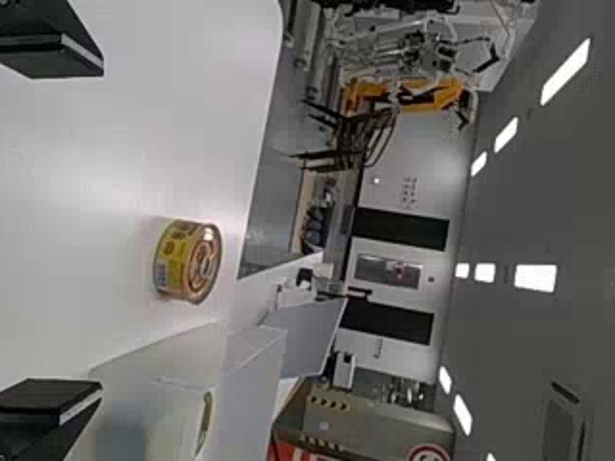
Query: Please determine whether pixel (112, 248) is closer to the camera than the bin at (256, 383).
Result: Yes.
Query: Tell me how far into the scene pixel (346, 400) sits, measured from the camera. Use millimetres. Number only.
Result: 7508
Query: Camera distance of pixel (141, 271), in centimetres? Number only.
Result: 34.3
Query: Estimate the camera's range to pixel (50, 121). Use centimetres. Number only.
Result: 23.0
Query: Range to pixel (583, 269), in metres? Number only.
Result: 3.671
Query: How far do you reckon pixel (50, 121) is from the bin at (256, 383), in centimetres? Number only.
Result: 40.0
